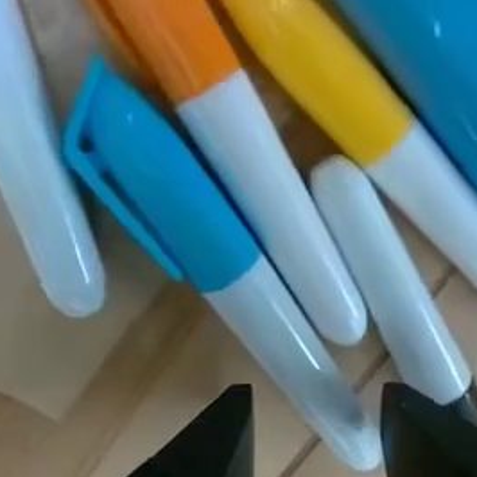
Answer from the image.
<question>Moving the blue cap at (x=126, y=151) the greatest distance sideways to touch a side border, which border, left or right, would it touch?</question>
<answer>right</answer>
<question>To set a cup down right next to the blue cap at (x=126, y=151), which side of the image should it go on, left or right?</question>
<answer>left</answer>
